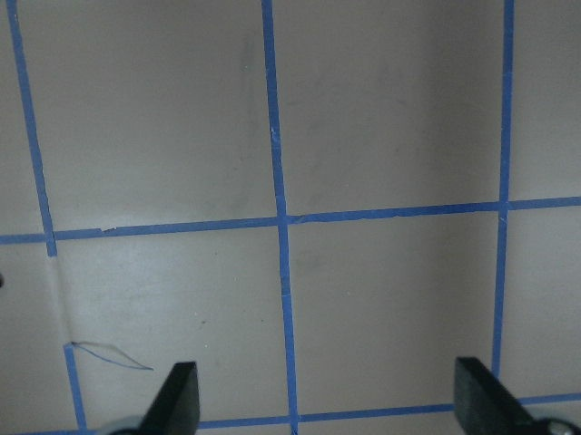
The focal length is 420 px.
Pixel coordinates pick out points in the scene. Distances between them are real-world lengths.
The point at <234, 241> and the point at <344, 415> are 24.5cm apart.
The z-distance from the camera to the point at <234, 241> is 45.1cm.
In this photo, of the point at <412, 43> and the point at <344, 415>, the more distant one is the point at <344, 415>.
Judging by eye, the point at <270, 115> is 42.6cm from the camera.
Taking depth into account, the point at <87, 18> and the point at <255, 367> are 40.1cm apart.
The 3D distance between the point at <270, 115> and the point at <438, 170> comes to 18.4cm.
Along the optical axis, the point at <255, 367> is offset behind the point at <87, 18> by 7.7cm.
